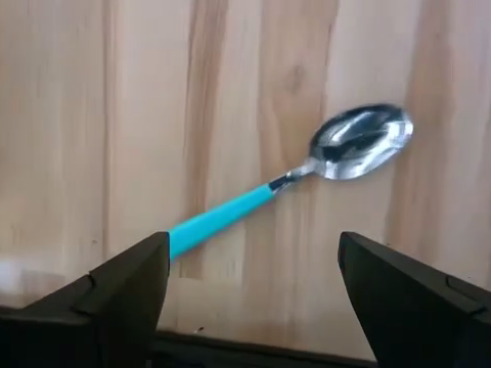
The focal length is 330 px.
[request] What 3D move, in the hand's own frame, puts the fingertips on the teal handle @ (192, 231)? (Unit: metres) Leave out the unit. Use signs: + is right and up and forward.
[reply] (-0.031, -0.043, 0.092)
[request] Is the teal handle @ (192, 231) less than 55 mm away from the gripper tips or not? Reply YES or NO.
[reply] NO.
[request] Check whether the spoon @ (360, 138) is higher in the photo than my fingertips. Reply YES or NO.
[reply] YES.
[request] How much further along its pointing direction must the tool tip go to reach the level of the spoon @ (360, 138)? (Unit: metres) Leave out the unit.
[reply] 0.090
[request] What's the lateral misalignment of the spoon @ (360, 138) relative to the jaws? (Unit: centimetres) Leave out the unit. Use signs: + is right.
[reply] 6.6
